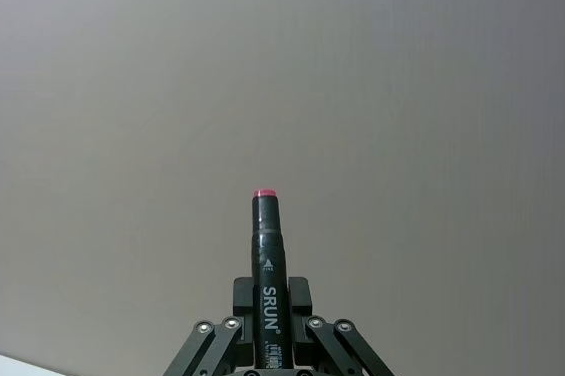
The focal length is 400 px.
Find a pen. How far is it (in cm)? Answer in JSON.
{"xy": [266, 255], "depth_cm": 17.0}
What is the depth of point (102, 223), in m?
0.443
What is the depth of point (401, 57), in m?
0.287
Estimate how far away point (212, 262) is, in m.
0.382
